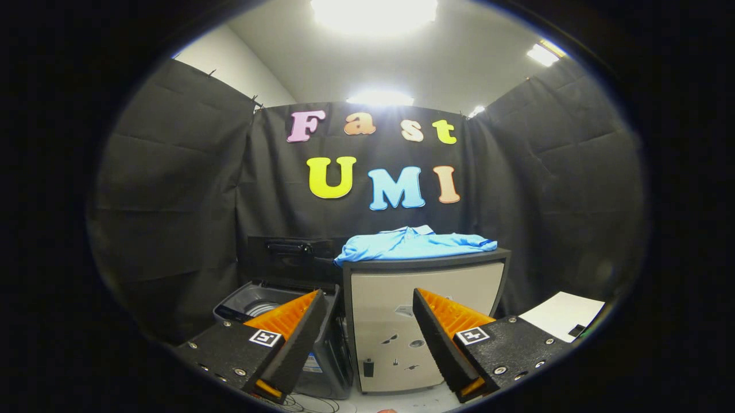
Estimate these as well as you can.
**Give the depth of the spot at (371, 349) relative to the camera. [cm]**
~39.7 centimeters

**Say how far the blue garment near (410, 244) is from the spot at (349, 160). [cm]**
~92.9 centimeters

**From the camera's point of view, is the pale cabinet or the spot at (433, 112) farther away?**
the spot at (433, 112)

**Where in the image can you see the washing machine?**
(275, 298)

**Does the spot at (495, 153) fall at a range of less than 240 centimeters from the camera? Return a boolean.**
true

